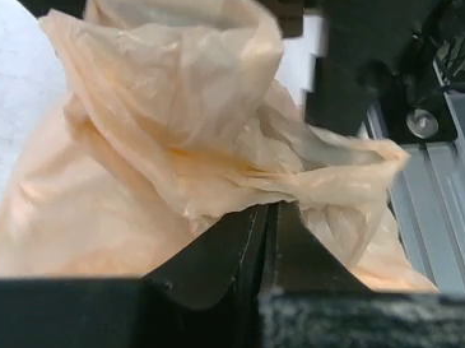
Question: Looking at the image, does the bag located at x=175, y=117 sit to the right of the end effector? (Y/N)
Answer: N

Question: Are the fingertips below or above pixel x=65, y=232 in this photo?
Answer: above

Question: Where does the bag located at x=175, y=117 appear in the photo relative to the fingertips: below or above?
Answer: above

